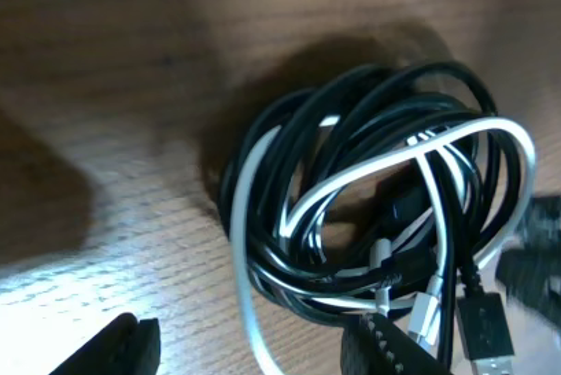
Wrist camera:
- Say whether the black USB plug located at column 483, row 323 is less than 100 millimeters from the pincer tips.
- Yes
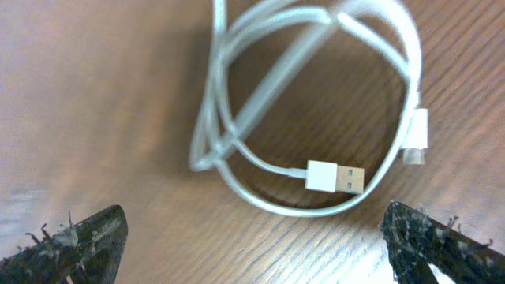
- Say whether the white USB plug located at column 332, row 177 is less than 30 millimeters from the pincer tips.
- No
